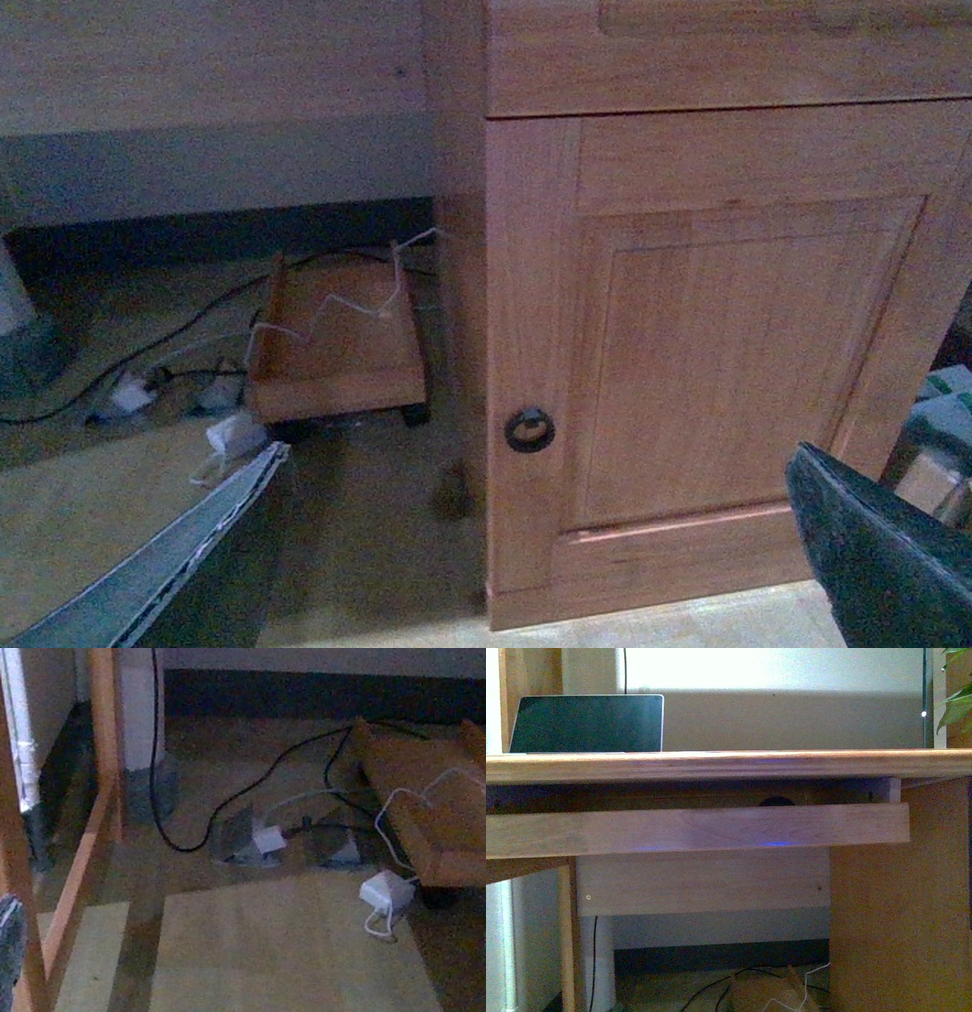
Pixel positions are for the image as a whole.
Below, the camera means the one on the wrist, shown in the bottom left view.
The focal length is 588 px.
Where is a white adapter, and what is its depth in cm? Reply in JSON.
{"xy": [388, 890], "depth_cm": 87.6}
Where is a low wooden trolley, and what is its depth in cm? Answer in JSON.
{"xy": [468, 814], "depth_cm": 91.6}
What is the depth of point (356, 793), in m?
1.163
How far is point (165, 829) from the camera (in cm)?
105.1
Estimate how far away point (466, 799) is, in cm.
95.4
